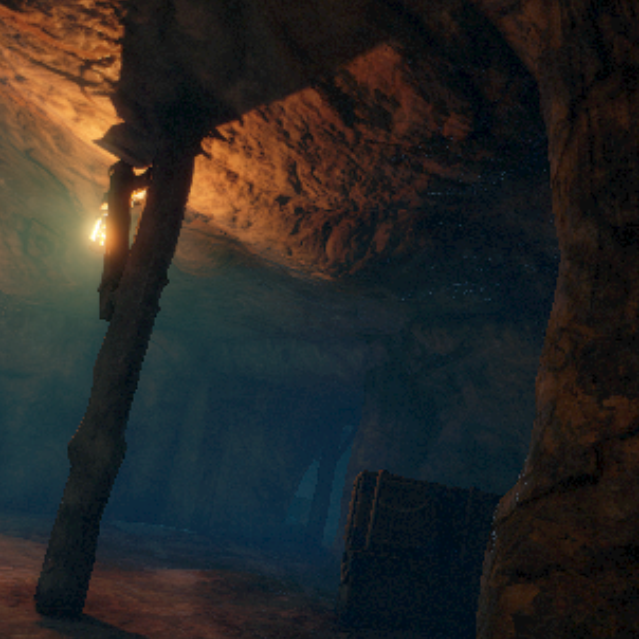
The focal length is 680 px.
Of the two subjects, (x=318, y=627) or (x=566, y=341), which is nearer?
(x=566, y=341)

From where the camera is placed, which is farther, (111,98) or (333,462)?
(333,462)

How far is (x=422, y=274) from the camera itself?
33.4 feet

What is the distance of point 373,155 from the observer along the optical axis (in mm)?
7066

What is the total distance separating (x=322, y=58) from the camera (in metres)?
5.90

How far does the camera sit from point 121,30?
20.6 ft

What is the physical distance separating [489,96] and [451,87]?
1.09ft

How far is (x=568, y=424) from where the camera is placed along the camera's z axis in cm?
362

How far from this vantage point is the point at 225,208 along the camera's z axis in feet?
28.4

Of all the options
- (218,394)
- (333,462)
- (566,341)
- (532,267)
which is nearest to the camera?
(566,341)

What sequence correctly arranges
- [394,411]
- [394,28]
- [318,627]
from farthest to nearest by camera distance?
[394,411]
[318,627]
[394,28]

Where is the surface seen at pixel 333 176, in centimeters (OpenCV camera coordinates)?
(20, -151, 756)

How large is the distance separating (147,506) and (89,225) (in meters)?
9.94

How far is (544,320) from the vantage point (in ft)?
35.0

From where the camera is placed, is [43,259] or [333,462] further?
[333,462]

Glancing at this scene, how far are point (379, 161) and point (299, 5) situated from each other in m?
1.99

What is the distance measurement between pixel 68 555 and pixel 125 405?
1.33 meters

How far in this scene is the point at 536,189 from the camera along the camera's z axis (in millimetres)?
7685

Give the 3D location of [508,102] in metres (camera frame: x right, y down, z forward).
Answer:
(1.65, -1.84, 5.85)

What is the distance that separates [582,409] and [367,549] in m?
4.43

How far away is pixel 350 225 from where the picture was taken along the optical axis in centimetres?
903

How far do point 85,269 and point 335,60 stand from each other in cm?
895

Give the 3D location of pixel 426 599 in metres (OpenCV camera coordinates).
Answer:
(1.20, 3.13, 7.18)
